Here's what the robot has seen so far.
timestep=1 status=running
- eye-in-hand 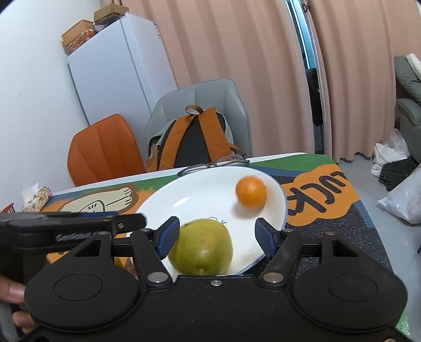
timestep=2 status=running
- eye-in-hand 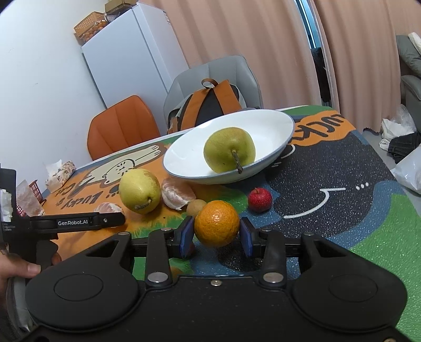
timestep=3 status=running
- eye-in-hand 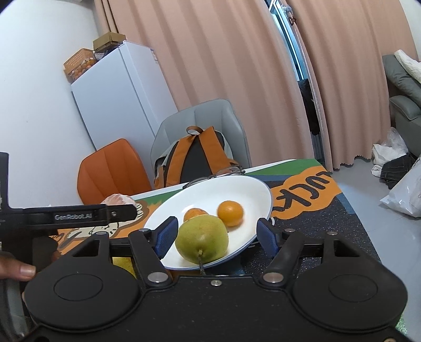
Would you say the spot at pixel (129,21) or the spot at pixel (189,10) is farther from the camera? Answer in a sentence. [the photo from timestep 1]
My answer is the spot at pixel (189,10).

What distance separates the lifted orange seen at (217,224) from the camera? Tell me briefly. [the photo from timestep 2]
Roughly 12.3cm.

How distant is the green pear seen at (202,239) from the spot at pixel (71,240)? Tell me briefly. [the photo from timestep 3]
Just about 48.5cm.

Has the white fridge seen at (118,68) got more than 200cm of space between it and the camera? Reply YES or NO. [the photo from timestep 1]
NO

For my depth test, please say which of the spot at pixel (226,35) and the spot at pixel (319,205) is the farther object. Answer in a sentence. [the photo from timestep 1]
The spot at pixel (226,35) is the more distant one.

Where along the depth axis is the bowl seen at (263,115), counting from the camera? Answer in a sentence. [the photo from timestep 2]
It's 33.1cm away.

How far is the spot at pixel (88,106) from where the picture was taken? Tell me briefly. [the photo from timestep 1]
Roughly 101.9cm.

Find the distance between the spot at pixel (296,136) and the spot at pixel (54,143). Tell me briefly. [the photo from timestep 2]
roughly 114.2cm

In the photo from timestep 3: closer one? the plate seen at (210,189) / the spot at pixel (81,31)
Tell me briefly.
Going with the plate seen at (210,189).

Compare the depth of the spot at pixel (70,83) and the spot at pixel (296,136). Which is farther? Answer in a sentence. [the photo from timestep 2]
That's the spot at pixel (70,83).

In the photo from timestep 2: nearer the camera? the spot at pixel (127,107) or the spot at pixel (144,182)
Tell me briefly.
The spot at pixel (144,182), it seems.

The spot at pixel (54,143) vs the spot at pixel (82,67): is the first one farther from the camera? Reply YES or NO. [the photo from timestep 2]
NO

